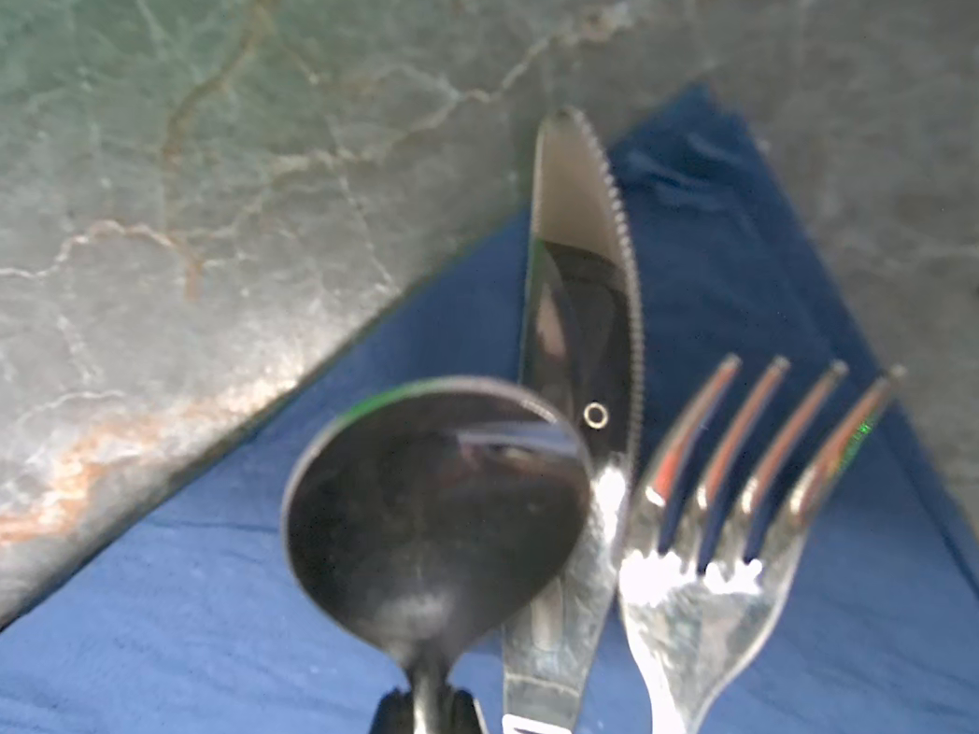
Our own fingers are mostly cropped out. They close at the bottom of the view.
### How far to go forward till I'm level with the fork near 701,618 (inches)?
0.2 in

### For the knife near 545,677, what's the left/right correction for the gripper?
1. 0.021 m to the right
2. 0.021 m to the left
1

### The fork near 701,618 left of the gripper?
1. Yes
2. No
2

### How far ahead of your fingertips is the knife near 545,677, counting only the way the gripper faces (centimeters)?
0.8 cm

